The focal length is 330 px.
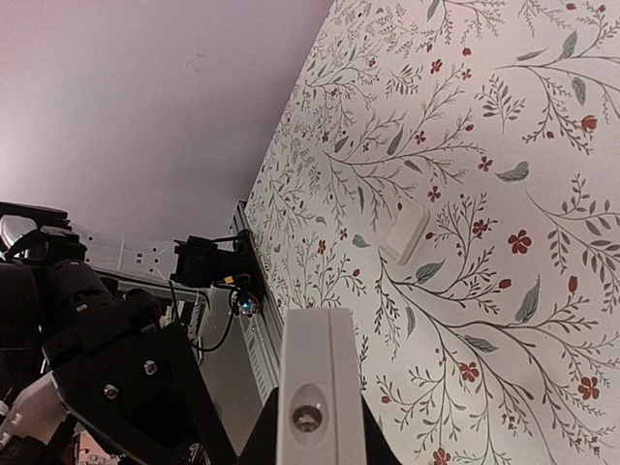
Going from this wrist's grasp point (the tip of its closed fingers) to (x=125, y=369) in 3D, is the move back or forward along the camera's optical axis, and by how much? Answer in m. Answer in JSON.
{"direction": "forward", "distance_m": 0.021}

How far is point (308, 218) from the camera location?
460 millimetres

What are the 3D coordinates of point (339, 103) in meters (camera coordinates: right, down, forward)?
(0.040, -0.184, 0.450)

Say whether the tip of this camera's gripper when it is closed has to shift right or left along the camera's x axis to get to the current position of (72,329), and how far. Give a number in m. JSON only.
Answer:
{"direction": "left", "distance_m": 0.112}

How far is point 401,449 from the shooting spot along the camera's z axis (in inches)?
9.04

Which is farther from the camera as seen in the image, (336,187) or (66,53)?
(66,53)

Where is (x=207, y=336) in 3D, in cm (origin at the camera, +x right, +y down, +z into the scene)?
(-27.9, 28.2, 83.1)

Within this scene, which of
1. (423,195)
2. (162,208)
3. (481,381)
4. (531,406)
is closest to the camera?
(531,406)

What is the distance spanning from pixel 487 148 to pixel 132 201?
29.07 inches

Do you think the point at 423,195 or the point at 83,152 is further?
the point at 83,152

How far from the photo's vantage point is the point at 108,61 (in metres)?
0.523

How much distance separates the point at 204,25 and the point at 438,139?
54.4 cm

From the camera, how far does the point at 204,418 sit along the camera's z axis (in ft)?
0.370

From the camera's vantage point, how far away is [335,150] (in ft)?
1.412

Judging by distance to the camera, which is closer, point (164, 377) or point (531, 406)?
point (164, 377)

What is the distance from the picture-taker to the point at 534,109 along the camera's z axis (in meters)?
0.190

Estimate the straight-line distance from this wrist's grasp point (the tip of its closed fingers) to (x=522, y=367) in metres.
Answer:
0.154

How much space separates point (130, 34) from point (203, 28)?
15.3 cm

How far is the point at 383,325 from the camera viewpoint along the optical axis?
290 millimetres

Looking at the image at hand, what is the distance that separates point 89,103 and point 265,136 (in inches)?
15.94

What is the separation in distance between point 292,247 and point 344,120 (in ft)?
0.646

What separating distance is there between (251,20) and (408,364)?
2.169 ft

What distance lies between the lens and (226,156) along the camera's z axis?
0.720m

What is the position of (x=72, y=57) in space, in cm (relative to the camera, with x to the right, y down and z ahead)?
(-48.8, -35.4, 48.5)

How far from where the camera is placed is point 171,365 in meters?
0.125

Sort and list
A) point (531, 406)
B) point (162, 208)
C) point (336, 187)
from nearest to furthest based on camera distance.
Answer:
point (531, 406) → point (336, 187) → point (162, 208)

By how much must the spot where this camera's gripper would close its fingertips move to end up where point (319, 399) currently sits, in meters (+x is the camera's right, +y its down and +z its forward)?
(0.000, -0.024, -0.041)
